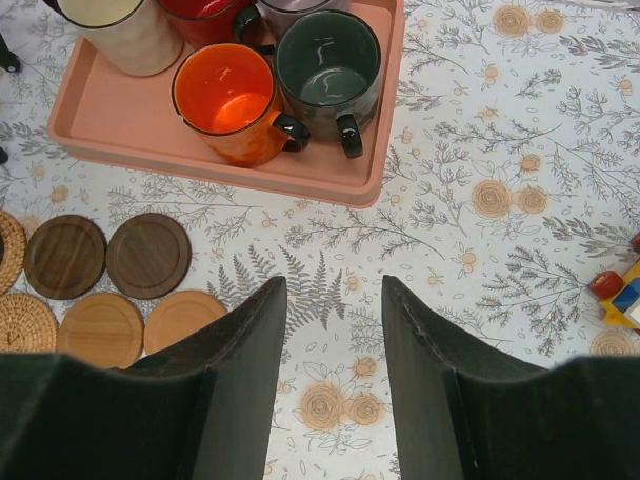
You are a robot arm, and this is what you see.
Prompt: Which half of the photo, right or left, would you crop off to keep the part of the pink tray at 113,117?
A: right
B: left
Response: A: right

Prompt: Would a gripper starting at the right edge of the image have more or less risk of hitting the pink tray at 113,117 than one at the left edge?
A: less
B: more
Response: A: less

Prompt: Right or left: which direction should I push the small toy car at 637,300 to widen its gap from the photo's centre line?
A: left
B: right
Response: B: right

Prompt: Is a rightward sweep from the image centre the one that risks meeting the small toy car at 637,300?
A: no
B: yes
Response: B: yes

